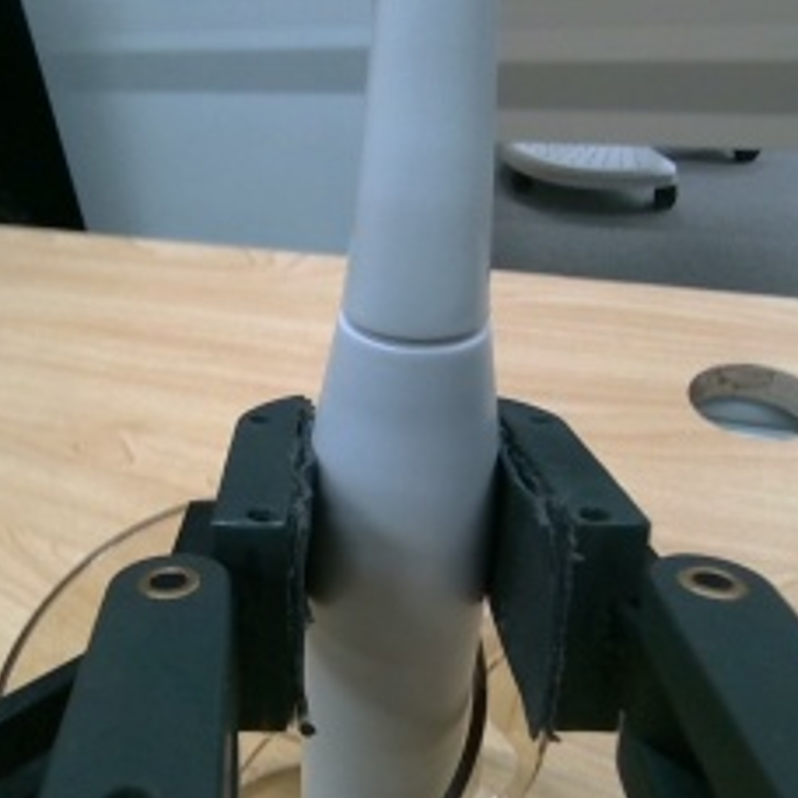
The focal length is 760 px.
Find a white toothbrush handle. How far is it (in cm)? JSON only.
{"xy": [411, 449], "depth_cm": 8.6}
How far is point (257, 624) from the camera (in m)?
0.078
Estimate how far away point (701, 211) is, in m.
1.536
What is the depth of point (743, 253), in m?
1.391
